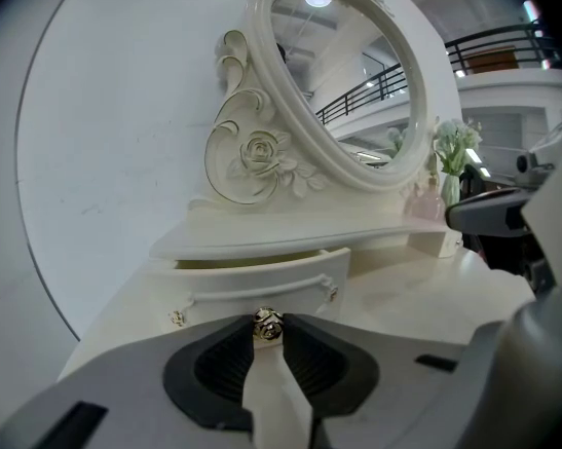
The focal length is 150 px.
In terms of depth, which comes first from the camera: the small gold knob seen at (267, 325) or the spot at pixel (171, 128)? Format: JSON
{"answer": "small gold knob seen at (267, 325)"}

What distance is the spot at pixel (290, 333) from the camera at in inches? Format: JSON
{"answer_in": 3.4}

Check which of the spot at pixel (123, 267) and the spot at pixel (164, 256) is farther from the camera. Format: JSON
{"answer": "spot at pixel (123, 267)"}

